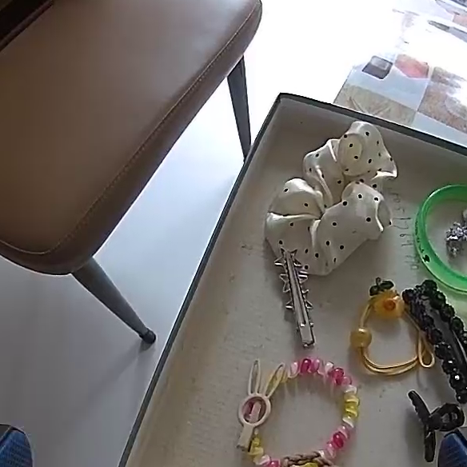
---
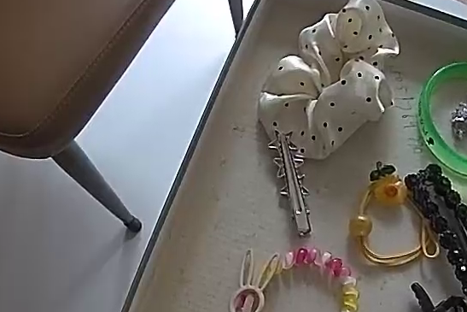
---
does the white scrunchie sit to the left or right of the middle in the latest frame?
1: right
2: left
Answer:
1
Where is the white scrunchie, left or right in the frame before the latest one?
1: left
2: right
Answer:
2
